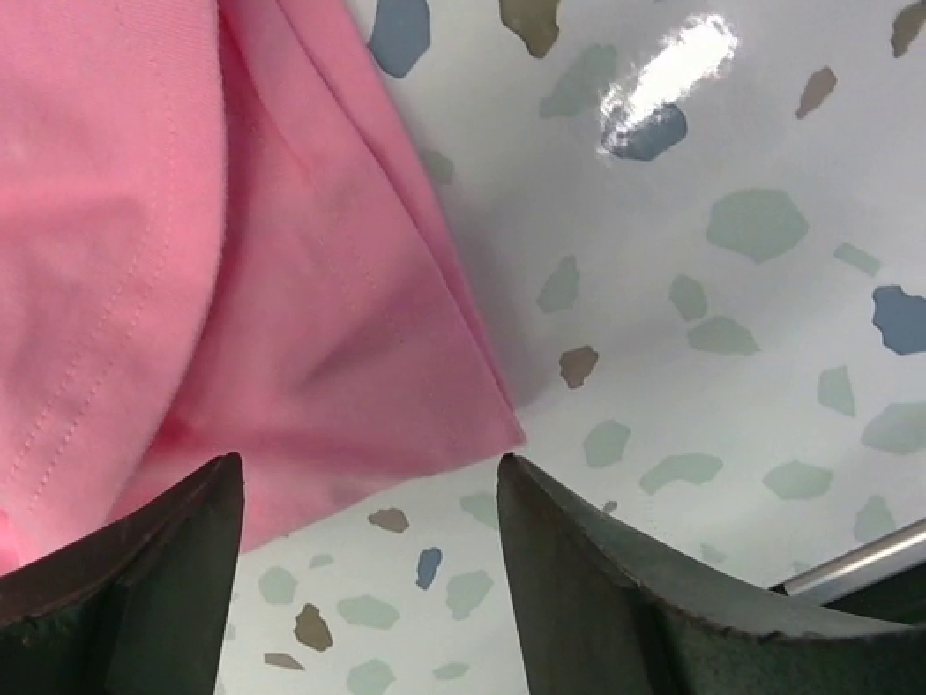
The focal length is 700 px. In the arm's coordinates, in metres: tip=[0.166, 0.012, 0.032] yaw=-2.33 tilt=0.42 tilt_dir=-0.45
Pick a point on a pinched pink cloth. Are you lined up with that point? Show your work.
Pinched pink cloth: at (124, 237)
Going straight down, the gripper lands at: (382, 421)
Offset right in the picture: about -0.056 m
Offset up in the picture: about 0.045 m
Picture right, in the arm's axes = (cos(yaw), sin(yaw)) = (cos(-2.33), sin(-2.33)) = (-0.688, -0.725)
Picture up, in the arm's axes = (-sin(yaw), cos(yaw)) = (0.725, -0.688)
Move = offset right * picture right + offset up * picture up = -0.056 * (-0.688, -0.725) + 0.045 * (0.725, -0.688) = (0.071, 0.010) m
New position = tip + move = (0.166, 0.012) + (0.071, 0.010) = (0.237, 0.022) m
Length of the move = sqrt(0.071^2 + 0.010^2) = 0.072 m
Lined up (within 0.02 m)? 0.072 >= 0.02, so no
